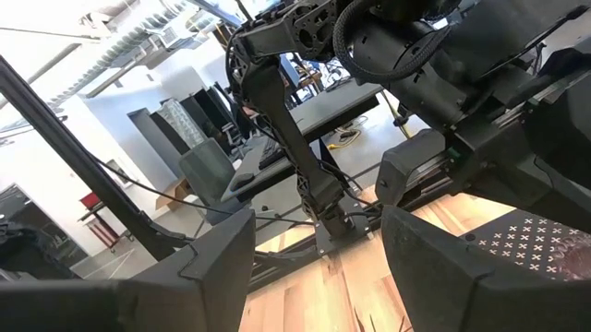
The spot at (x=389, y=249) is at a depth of 100 millimetres.
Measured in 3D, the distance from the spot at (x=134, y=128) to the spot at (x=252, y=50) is 5535 millimetres.
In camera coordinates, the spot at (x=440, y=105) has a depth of 196 millimetres.
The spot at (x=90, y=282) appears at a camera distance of 34 millimetres.
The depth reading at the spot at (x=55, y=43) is 3722 millimetres.
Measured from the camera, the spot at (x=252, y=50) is 415 millimetres away.
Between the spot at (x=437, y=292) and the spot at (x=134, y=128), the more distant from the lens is the spot at (x=134, y=128).
